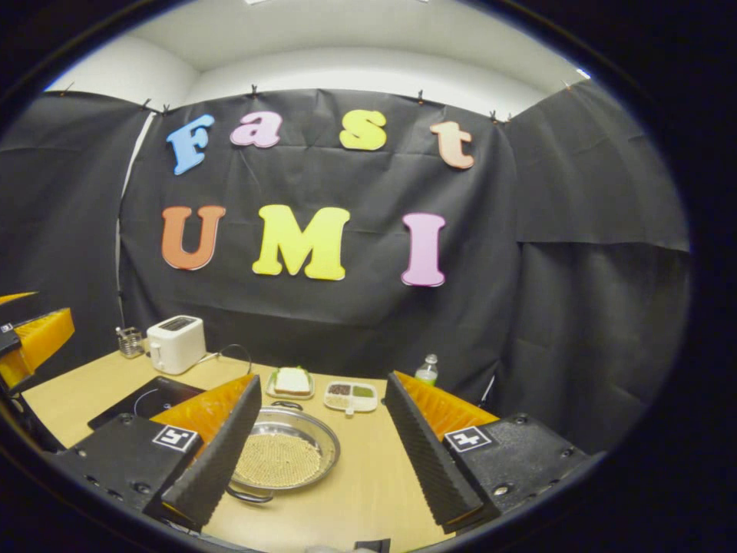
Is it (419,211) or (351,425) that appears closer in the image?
(351,425)

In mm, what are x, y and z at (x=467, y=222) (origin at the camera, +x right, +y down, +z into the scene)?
(415, -248, 943)

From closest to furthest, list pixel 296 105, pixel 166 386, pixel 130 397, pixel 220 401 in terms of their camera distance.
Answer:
pixel 220 401 → pixel 130 397 → pixel 166 386 → pixel 296 105

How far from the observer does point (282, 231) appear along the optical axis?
2.986ft

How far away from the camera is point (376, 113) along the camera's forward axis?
93.4cm

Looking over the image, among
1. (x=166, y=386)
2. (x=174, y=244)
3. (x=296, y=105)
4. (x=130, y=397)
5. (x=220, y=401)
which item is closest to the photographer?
(x=220, y=401)

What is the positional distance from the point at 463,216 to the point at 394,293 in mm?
451

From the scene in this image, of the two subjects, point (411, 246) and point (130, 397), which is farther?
point (411, 246)

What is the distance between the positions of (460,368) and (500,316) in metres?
0.300

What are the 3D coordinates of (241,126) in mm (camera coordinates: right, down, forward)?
(-548, -817, 847)

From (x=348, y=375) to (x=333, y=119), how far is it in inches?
50.33

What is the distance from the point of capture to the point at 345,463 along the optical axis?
38.5cm

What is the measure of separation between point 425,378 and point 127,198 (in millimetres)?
1521

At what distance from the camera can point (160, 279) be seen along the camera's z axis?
78.4 cm

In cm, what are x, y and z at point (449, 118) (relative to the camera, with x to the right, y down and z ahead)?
(44.8, -87.2, 94.5)

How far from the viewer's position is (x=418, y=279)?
0.940 meters

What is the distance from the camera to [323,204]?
0.942 metres

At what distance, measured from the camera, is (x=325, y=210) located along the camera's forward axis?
0.935m

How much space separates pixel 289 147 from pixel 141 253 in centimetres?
86.8

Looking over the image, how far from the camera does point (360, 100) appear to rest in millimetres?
928

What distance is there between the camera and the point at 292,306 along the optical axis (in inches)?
35.65

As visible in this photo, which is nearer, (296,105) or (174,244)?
(174,244)

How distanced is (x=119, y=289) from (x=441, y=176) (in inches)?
62.12
